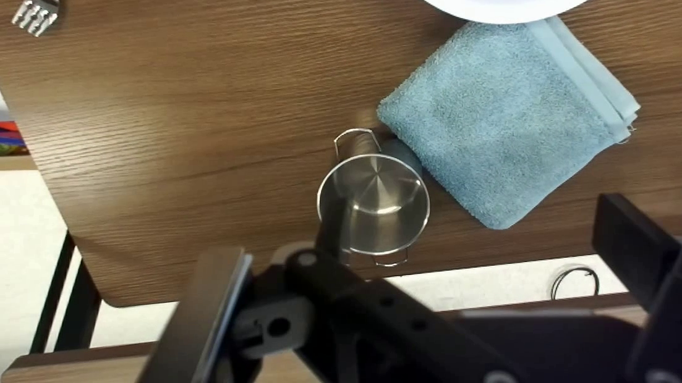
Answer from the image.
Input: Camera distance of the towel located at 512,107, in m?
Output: About 0.405 m.
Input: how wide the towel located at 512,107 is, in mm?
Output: About 173 mm.
